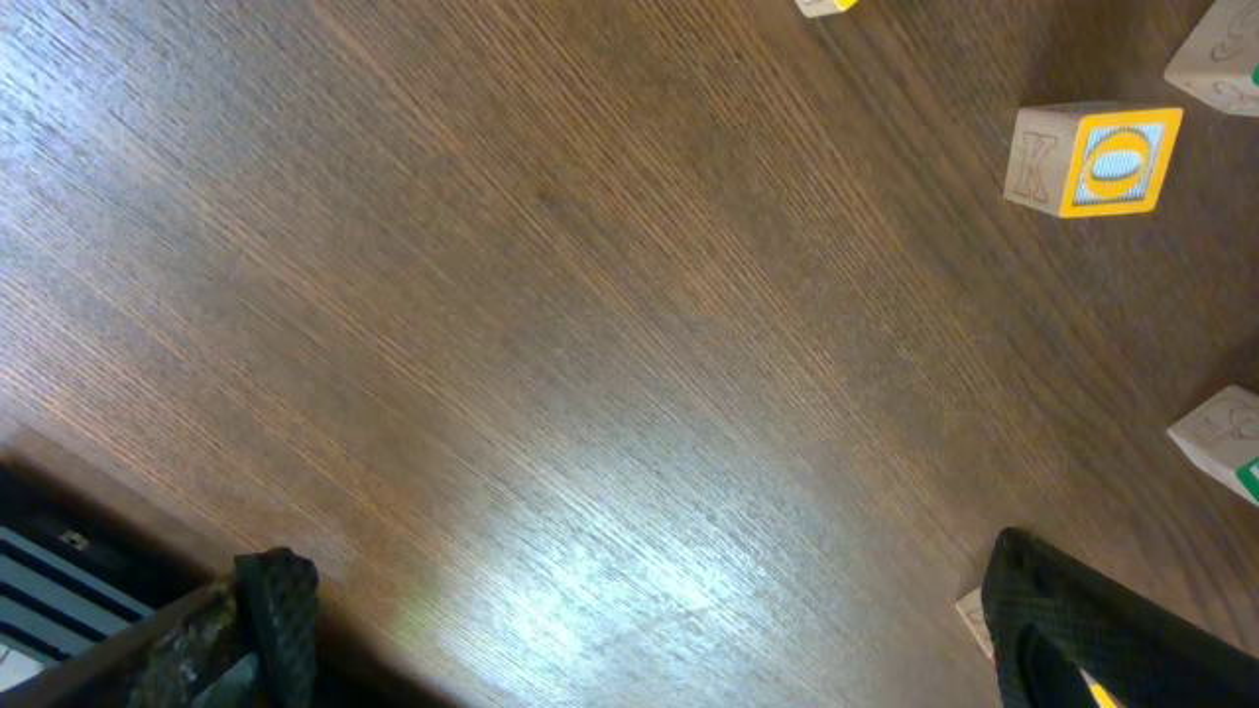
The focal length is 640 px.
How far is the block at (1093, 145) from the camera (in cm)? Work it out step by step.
Physical size ≈ 3.3 cm
Edges: (1093, 103), (1093, 215)
Size in pixels = 215 - 103 = 112 px
Depth = focal length × physical size / size in pixels = 640 × 3.3 / 112 = 18.9 cm
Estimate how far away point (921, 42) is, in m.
0.20
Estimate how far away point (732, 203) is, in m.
0.22
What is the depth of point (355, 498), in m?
0.27
